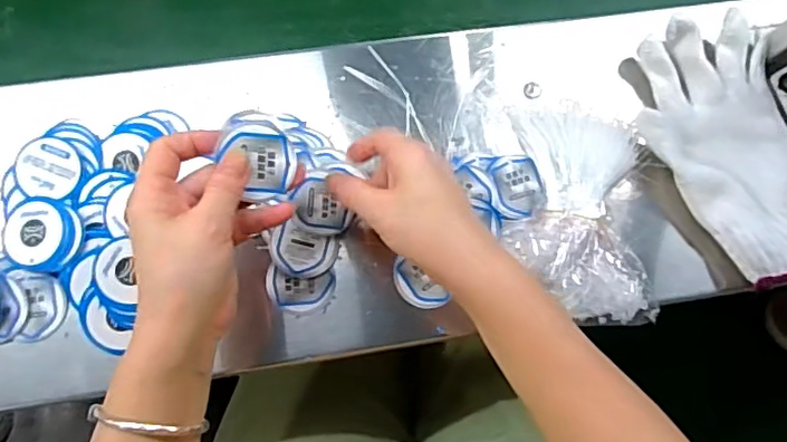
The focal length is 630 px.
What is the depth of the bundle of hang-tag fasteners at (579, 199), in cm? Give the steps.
Endpoints: (560, 104), (583, 323)
Physical size: about 16.5 cm
Apparent size = sqrt((583 - 560)^2 + (323 - 104)^2) = 220 px
Depth = focal length * physical size / apparent size = 630 * 16.5 / 220 = 47.2 cm
